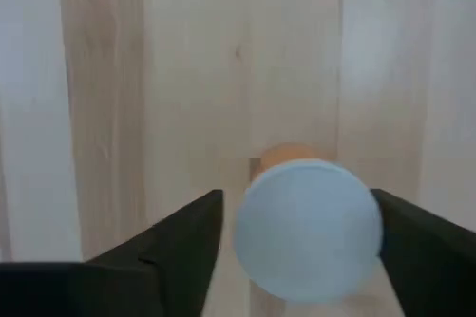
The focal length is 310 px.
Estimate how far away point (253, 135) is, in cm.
15.6
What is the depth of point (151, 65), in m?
0.15
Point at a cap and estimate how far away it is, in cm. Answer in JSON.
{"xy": [309, 224], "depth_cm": 9.1}
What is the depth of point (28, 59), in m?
0.15
